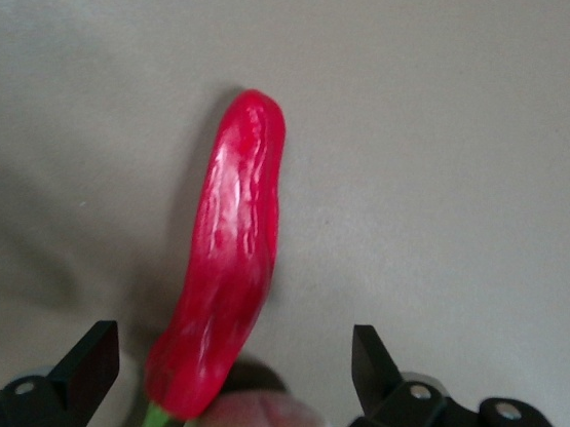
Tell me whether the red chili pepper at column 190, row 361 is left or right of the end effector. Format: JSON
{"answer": "left"}

